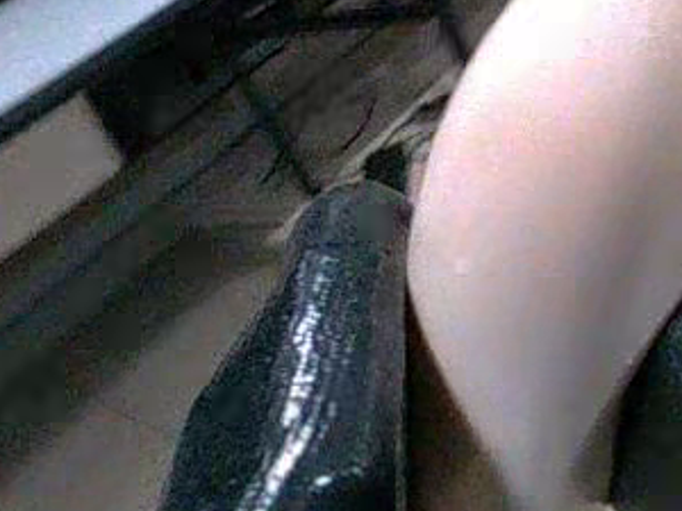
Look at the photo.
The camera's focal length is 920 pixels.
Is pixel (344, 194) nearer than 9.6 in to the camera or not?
Yes.
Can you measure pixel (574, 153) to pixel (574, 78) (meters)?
Looks like 0.005 m.
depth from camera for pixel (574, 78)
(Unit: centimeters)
Close to 6.0 cm.
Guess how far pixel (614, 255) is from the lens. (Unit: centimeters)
Around 6.3 cm.
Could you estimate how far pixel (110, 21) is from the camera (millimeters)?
Estimated at 900 mm.
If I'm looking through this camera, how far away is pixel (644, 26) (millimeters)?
Looks like 58 mm.
